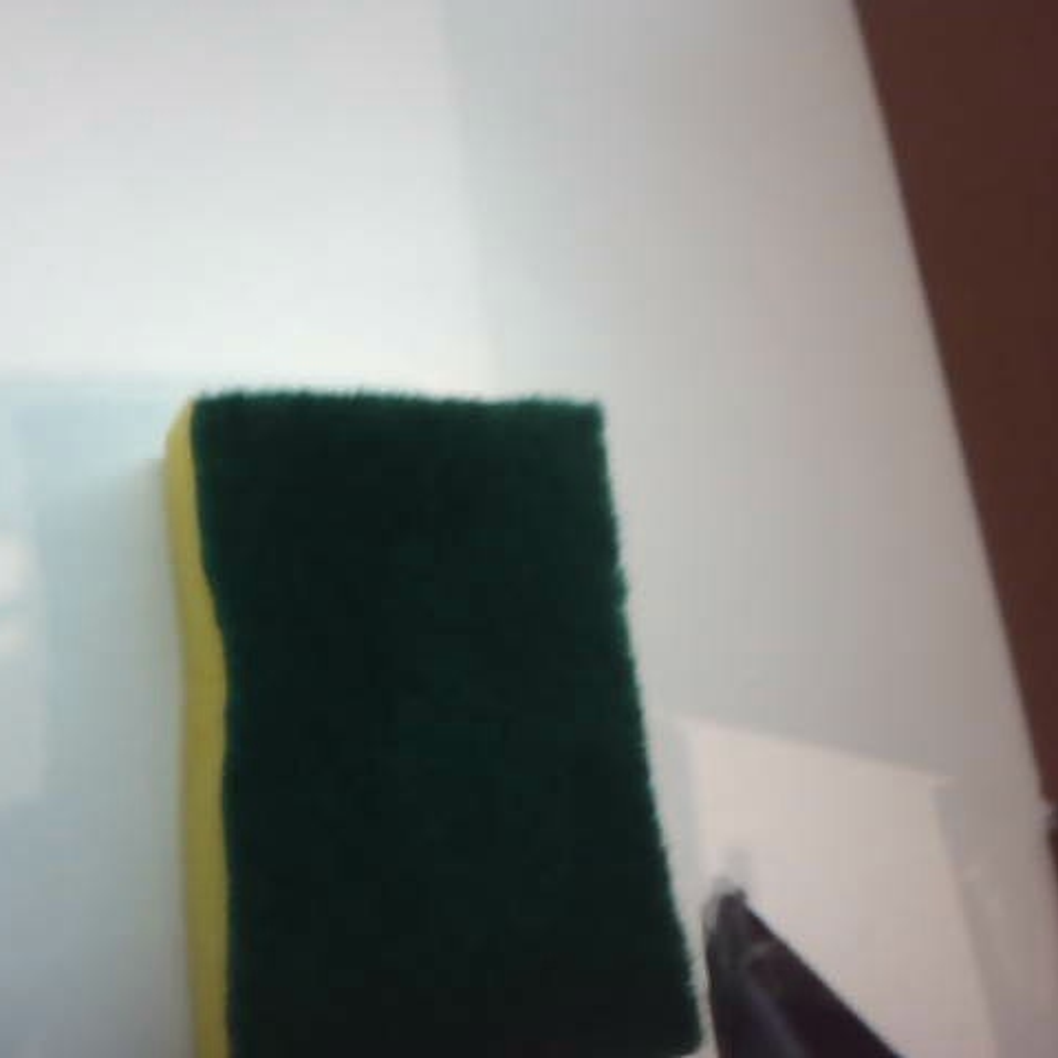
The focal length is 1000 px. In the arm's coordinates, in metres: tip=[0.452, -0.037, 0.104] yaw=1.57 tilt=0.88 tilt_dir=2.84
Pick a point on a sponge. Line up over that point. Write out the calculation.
Sponge: pixel (426, 869)
Spot straight below the gripper: (238, 911)
Gap right in the image ≈ 0.026 m
Gap up in the image ≈ 0.006 m
Image right, in the arm's axes = (cos(yaw), sin(yaw)) = (cos(1.57), sin(1.57)) = (0.001, 1.000)
Image up, in the arm's axes = (-sin(yaw), cos(yaw)) = (-1.000, 0.001)
Move = gap right × image right + gap up × image up = 0.026 × (0.001, 1.000) + 0.006 × (-1.000, 0.001) = (-0.006, 0.026) m
Goal = tip + move = (0.452, -0.037) + (-0.006, 0.026) = (0.446, -0.011) m
Length of the move = √((-0.006)² + 0.026²) = 0.027 m
Lined up already (within 0.02 m)? 0.027 ≥ 0.02, so no
